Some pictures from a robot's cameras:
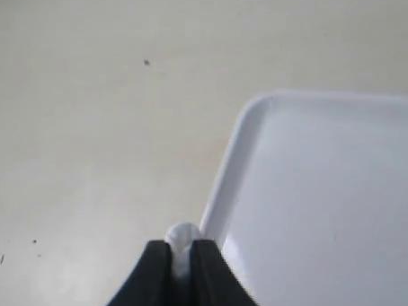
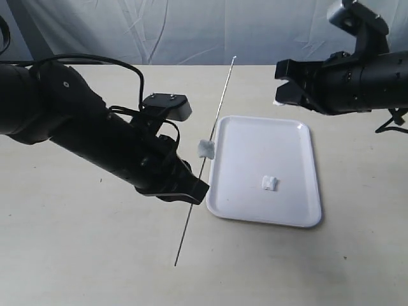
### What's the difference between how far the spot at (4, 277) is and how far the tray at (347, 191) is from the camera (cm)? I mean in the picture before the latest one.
12 centimeters

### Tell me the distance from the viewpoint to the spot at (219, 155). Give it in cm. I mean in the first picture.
36 centimeters

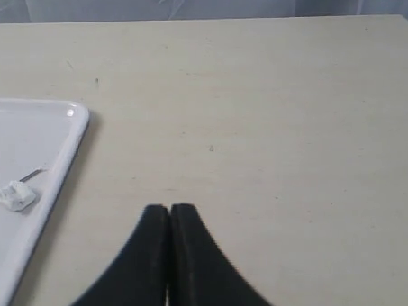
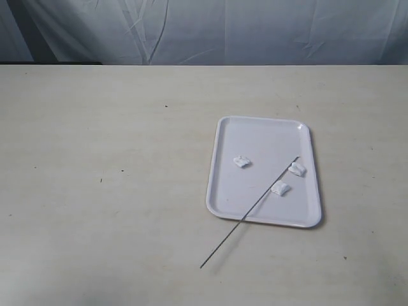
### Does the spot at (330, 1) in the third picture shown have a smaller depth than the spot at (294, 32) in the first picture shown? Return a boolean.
false

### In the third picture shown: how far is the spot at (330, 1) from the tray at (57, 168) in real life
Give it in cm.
57 centimeters

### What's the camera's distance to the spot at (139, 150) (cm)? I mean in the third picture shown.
42 centimeters

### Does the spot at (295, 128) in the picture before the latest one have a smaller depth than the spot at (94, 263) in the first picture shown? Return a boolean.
false

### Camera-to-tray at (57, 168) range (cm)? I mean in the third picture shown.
39 centimeters

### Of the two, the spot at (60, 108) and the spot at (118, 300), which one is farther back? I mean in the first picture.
the spot at (60, 108)

